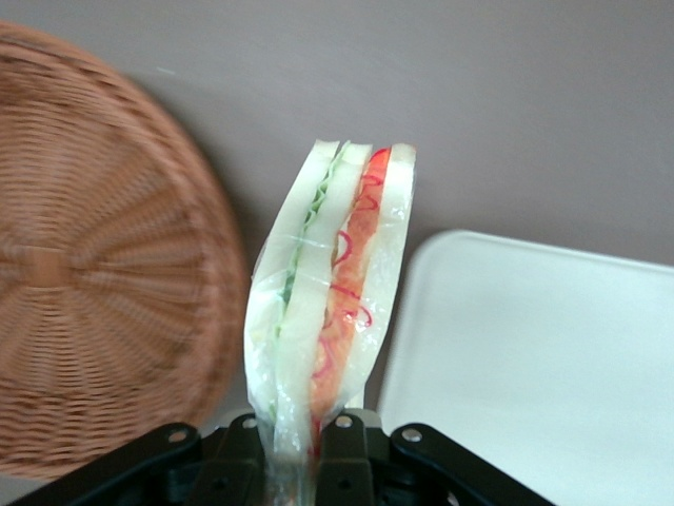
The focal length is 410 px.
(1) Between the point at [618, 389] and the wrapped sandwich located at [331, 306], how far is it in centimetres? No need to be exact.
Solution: Approx. 29 cm.
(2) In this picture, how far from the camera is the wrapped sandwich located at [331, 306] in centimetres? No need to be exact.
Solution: Approx. 13 cm.
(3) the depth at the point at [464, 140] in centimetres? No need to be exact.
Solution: Approx. 27 cm.
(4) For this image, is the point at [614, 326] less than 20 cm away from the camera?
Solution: No.
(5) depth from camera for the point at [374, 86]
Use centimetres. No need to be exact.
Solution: Approx. 26 cm.
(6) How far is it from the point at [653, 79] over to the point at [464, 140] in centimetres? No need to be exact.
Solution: Approx. 12 cm.
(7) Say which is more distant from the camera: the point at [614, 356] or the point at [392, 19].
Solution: The point at [614, 356].
